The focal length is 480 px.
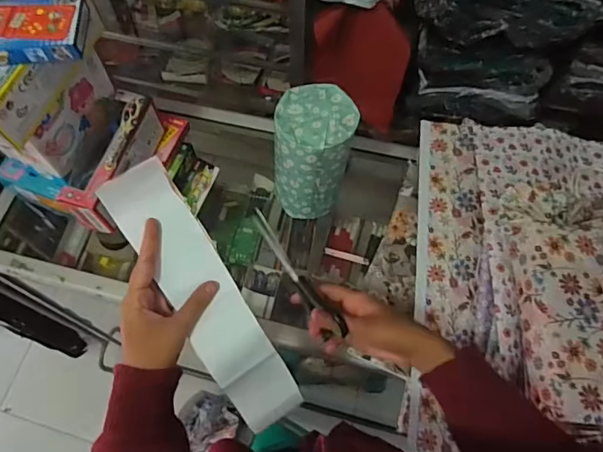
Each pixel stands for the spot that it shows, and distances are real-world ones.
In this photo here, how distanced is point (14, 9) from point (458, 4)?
0.988m

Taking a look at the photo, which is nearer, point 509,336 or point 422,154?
point 509,336

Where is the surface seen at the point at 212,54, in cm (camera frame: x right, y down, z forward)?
(-32.6, -62.6, 169.5)

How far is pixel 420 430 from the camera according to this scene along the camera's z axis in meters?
0.623

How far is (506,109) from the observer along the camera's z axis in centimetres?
142.1

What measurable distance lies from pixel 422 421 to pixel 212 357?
341 millimetres

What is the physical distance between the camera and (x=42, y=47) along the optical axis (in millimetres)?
486

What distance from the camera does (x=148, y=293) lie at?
0.416 metres

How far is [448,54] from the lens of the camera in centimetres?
133.6

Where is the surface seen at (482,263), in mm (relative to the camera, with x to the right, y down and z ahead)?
(265, 54, 725)

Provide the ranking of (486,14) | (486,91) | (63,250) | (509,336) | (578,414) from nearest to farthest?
(578,414) → (509,336) → (63,250) → (486,14) → (486,91)

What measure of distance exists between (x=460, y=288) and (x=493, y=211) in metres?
0.127

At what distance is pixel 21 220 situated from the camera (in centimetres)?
97.4

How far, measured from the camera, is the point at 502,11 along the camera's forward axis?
1132 millimetres

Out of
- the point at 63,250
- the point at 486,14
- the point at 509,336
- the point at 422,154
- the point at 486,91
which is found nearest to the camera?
the point at 509,336

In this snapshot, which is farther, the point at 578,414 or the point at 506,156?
the point at 506,156

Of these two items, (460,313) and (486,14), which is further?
(486,14)

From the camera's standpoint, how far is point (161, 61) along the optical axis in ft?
6.162

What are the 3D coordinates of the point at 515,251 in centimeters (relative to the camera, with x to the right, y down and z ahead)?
(29.9, 3.4, 69.5)

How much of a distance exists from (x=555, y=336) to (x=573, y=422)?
3.73 inches

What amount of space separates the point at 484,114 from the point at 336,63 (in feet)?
1.564

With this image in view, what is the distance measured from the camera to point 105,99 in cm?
68.3

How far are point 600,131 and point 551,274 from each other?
1112 millimetres
